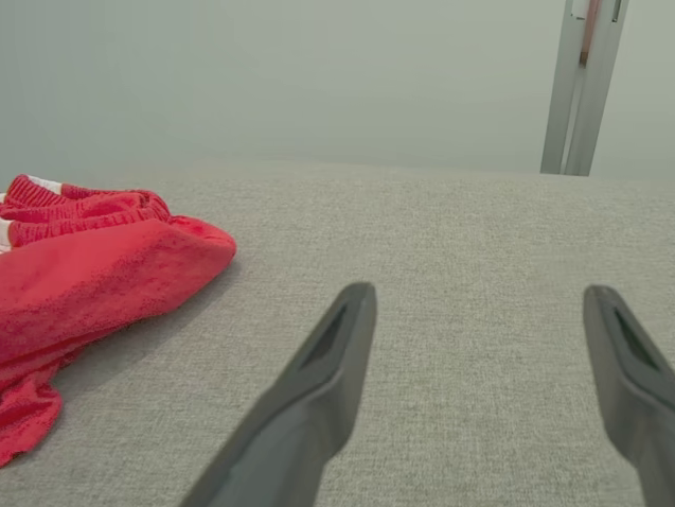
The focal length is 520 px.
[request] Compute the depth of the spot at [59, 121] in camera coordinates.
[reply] It's roughly 0.863 m from the lens.
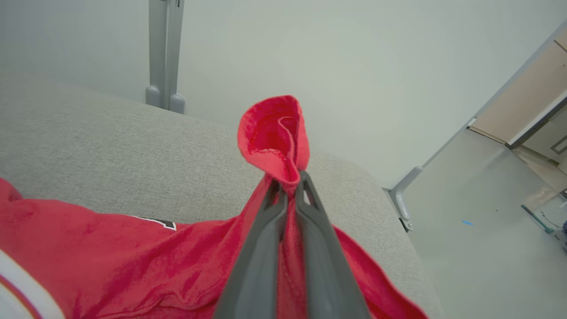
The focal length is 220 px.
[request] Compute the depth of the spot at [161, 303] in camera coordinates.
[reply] It's roughly 0.163 m from the lens.
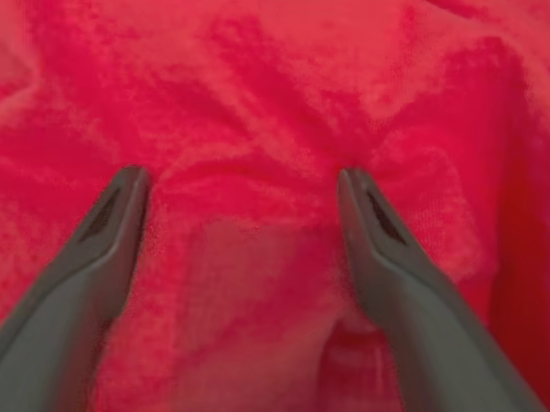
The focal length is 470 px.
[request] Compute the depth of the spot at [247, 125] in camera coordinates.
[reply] It's roughly 0.107 m from the lens.
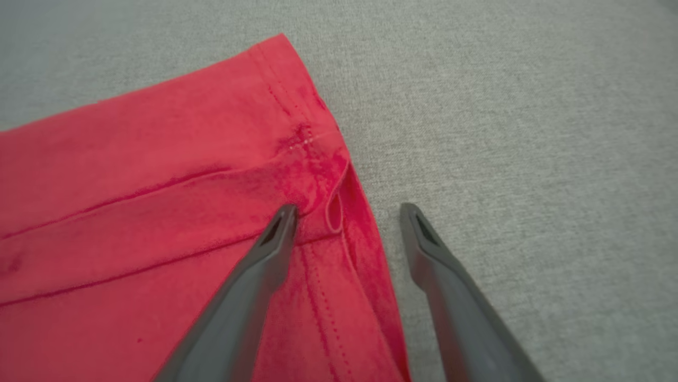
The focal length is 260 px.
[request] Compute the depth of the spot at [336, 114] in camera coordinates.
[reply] It's roughly 0.128 m from the lens.
